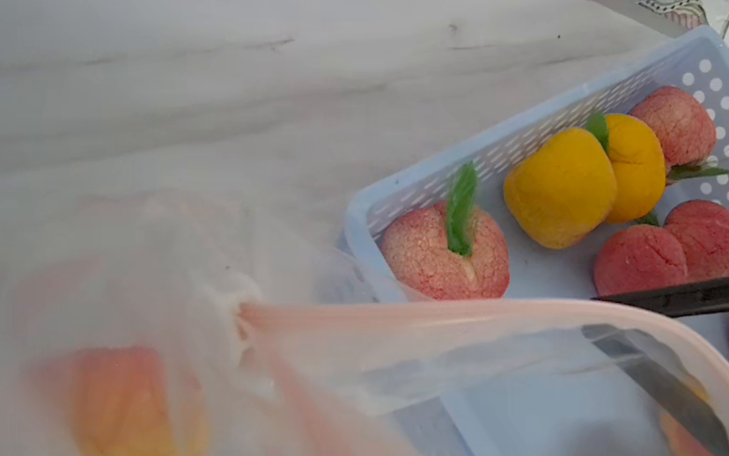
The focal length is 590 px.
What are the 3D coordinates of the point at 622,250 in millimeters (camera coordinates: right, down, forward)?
(156, 12, 337)

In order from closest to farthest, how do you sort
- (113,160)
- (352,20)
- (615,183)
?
1. (113,160)
2. (615,183)
3. (352,20)

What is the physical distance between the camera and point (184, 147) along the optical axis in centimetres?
31.4

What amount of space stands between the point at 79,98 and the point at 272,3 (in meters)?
0.115

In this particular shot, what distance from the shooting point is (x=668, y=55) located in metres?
0.367

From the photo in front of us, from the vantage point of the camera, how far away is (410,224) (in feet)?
0.904

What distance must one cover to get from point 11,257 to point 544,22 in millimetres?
365

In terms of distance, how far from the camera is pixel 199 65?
33.4 cm

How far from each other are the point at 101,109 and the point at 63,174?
0.035 m

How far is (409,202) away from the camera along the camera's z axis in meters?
0.266

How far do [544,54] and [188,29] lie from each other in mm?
243

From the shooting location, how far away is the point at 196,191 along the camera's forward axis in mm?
308

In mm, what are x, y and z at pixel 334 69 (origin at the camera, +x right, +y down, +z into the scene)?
(-13, -82, 364)

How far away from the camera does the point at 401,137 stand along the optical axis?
1.195 ft

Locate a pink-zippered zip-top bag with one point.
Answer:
(564, 321)

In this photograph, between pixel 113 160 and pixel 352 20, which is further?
pixel 352 20

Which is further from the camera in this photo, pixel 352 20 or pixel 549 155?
pixel 352 20

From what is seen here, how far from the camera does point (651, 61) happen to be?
35.2 centimetres
